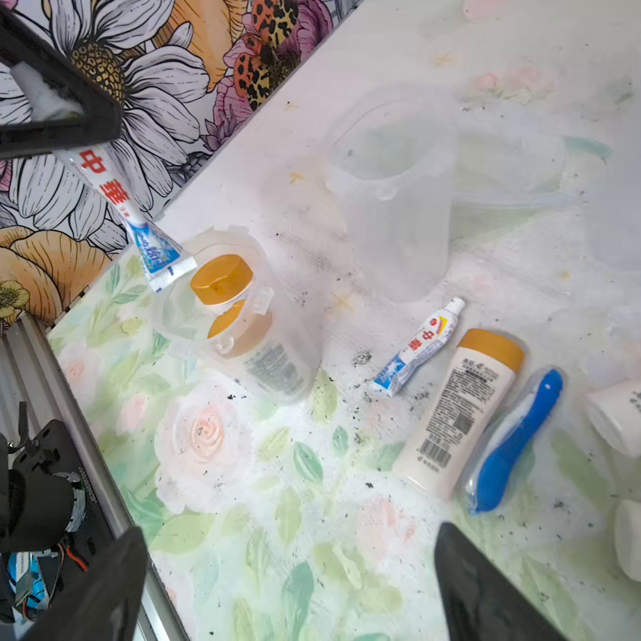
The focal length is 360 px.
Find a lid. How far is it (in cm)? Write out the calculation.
Position in the image: (224, 276)
Edges: (197, 295), (246, 262)
Span in pixels = √((246 - 197)² + (295 - 262)²) = 59 px
Physical span ≈ 3.9 cm
Depth = focal length · physical span / span in pixels = 360 · 3.9 / 59 = 23.8 cm
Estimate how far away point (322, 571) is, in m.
0.260
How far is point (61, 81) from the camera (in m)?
0.139
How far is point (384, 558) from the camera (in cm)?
24.9
